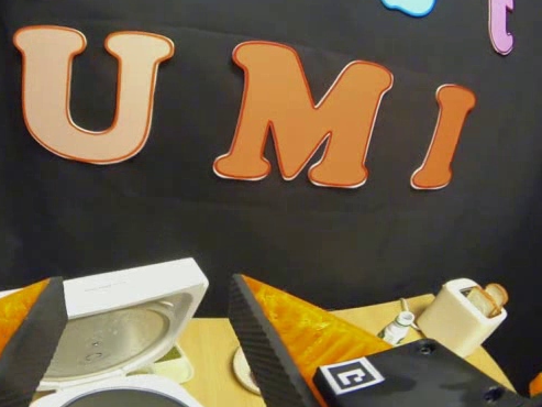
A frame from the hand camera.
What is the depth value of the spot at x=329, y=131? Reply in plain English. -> Its depth is about 26.9 inches.
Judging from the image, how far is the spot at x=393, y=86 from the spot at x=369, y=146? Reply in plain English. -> Estimated: 5.9 inches.
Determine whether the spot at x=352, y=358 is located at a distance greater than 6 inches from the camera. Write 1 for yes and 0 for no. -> 0
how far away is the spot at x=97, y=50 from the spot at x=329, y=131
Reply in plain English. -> I get 18.7 inches.
